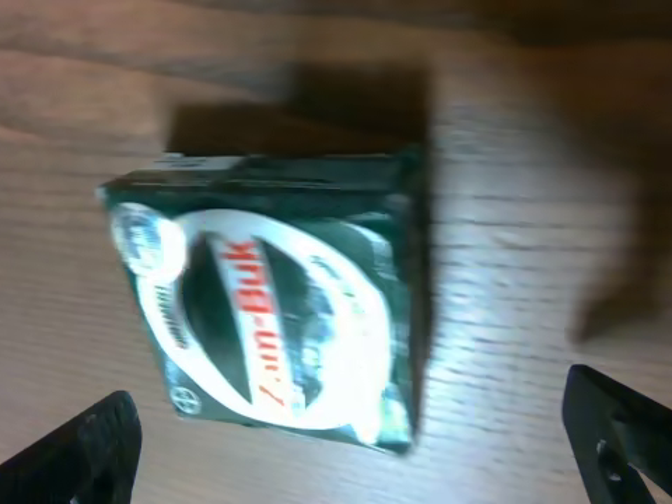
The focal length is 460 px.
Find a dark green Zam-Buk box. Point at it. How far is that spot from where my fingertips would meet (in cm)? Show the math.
Where the fingertips would meet: at (335, 416), depth ≈ 9.5 cm
Dark green Zam-Buk box: at (270, 244), depth ≈ 8.3 cm
Ahead = object depth - fingertip depth = 8.3 - 9.5 = -1.2 cm
Right of the fingertips ≈ -1.2 cm
Down from the fingertips ≈ -3.6 cm
Total distance = √(ahead² + right² + down²) = √((-1.2)² + (-1.2)² + (-3.6)²) = 4.0 cm
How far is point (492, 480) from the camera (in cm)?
13.3
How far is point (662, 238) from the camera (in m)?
0.087
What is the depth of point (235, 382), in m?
0.102
